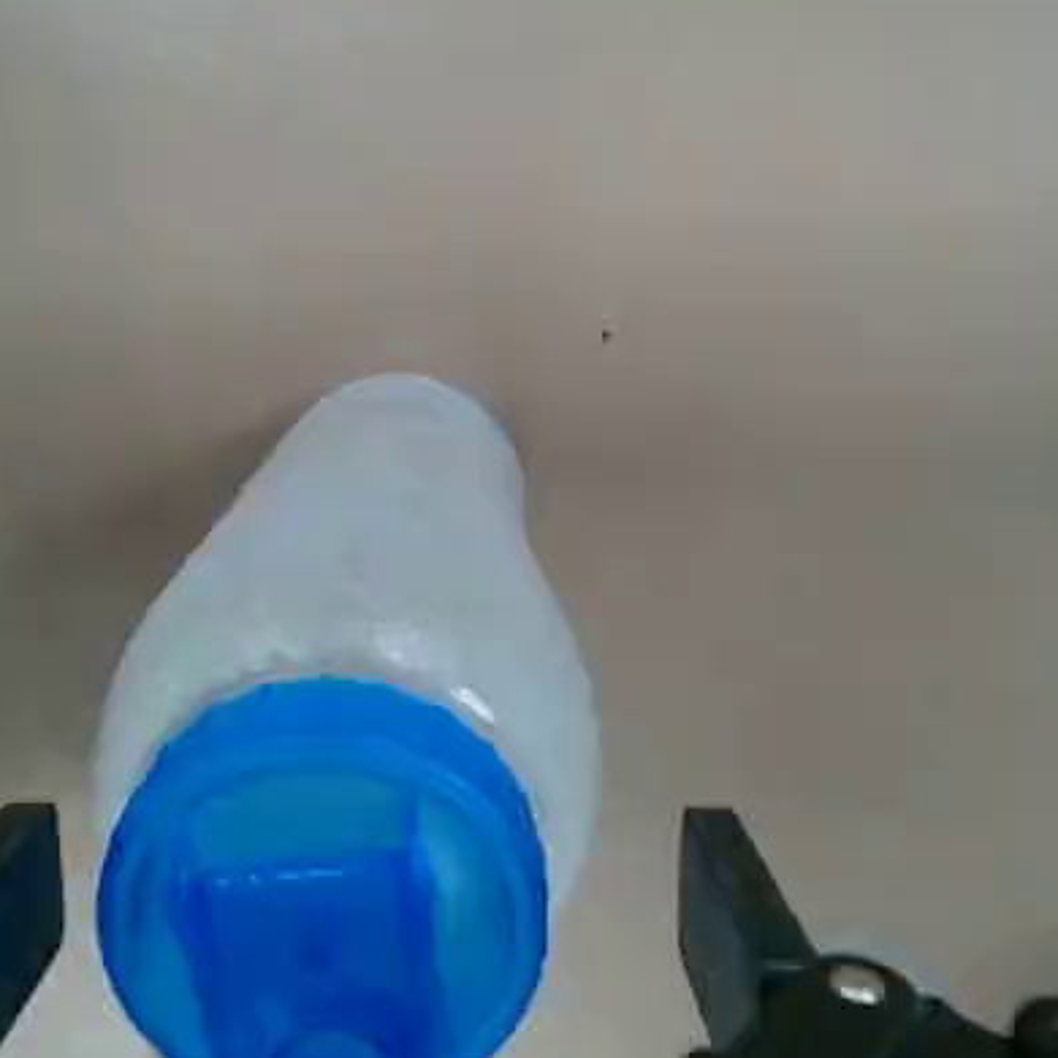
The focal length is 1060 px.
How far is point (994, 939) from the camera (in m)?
0.430
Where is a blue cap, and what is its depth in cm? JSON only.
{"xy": [324, 899], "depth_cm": 12.4}
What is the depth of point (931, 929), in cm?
42.9
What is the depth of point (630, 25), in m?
0.338
